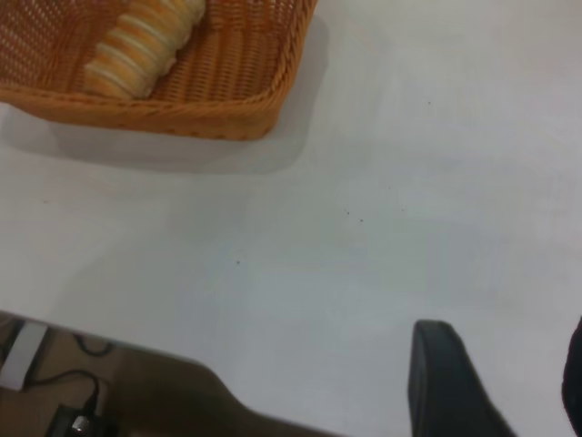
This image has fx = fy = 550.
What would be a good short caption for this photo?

Bread in a wicker basket

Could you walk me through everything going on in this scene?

A woven brown basket holding a bread loaf sits at the upper left of a pale, mostly bare tabletop with a few dark specks. Dark gripper fingers reach in from the lower right. Past the table's edge at the lower left, a brownish floor is visible with a dark cord and a white object.

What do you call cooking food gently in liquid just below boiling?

Simmering

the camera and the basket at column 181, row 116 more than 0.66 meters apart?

Nope

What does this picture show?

It shows a light-coloured table with a loaf of bread in a woven basket, seen from above with dark gripper fingers at the lower right.

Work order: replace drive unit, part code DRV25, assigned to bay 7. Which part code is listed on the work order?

DRV25

